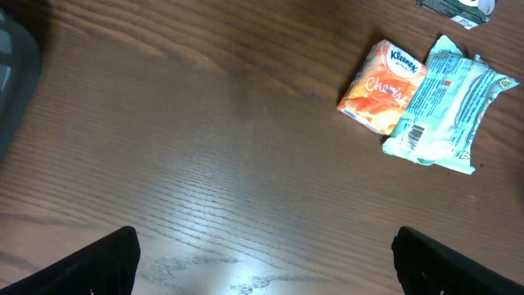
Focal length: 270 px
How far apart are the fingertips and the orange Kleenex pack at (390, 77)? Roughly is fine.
My estimate: 21 cm.
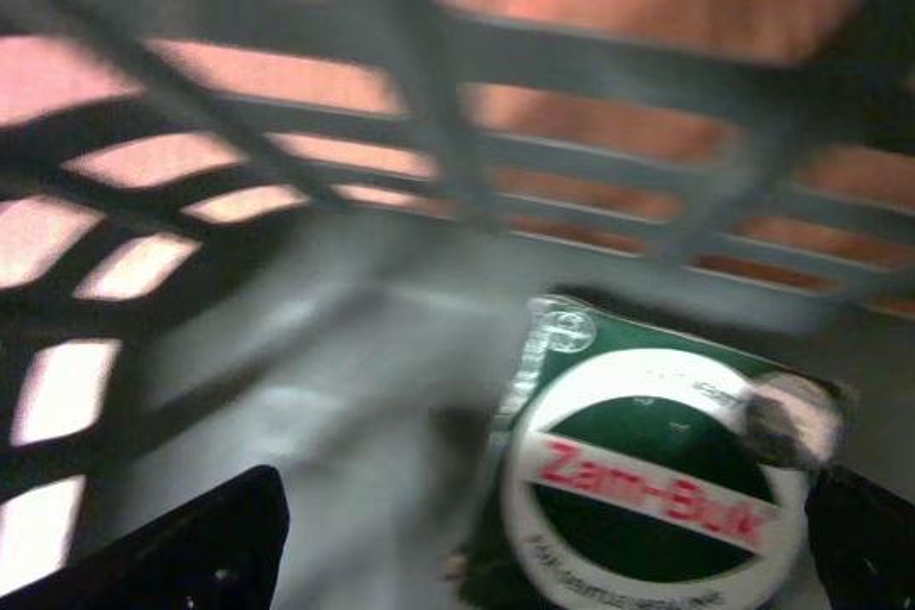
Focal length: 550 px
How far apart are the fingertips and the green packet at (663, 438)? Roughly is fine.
My estimate: 3 cm.
